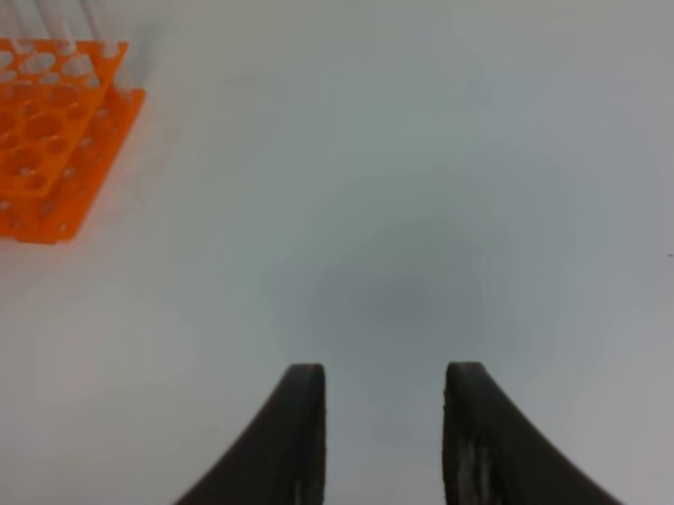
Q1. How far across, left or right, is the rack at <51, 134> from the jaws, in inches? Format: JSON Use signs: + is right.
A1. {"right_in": -8.1}

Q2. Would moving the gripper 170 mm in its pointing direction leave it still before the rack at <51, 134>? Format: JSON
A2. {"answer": true}

